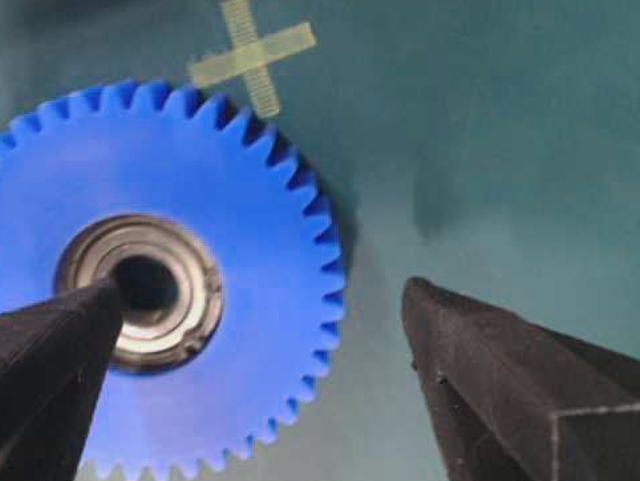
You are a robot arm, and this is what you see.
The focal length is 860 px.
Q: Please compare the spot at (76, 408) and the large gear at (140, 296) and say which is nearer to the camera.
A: spot at (76, 408)
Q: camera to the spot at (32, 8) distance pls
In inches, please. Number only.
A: 7.0
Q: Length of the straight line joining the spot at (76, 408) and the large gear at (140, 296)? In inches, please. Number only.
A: 2.2
